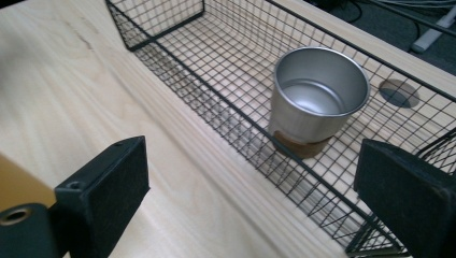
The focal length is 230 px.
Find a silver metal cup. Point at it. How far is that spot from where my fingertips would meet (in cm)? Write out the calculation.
Where the fingertips would meet: pixel (246, 146), depth ≈ 11.2 cm
Silver metal cup: pixel (322, 88), depth ≈ 23.2 cm
Forward = object depth - fingertip depth = 23.2 - 11.2 = 12.0 cm
Right of the fingertips ≈ 8.6 cm
Down from the fingertips ≈ -4.9 cm
Straight-line distance = √(forward² + right² + down²) = √(12.0² + 8.6² + (-4.9)²) = 15.6 cm
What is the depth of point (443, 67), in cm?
119.9
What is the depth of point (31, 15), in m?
0.39
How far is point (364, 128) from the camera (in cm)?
26.5
